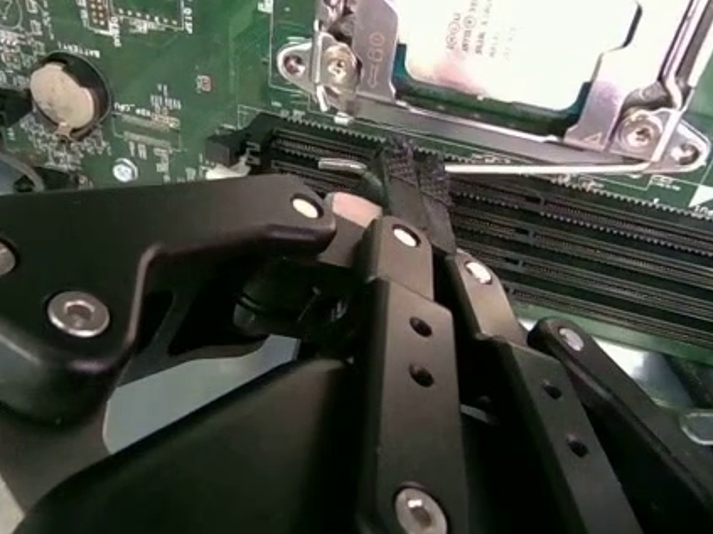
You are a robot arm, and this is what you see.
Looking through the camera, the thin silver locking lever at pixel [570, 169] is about 16.0 cm away.
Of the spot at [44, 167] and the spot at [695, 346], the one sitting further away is the spot at [44, 167].
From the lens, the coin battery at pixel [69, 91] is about 18.1 cm away.
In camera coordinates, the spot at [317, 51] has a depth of 15.4 cm.
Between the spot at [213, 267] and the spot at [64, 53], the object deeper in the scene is the spot at [64, 53].
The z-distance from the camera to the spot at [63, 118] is 18.7 cm.
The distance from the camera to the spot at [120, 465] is 6.4 cm.
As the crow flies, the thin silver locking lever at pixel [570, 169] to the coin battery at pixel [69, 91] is 13.4 cm.
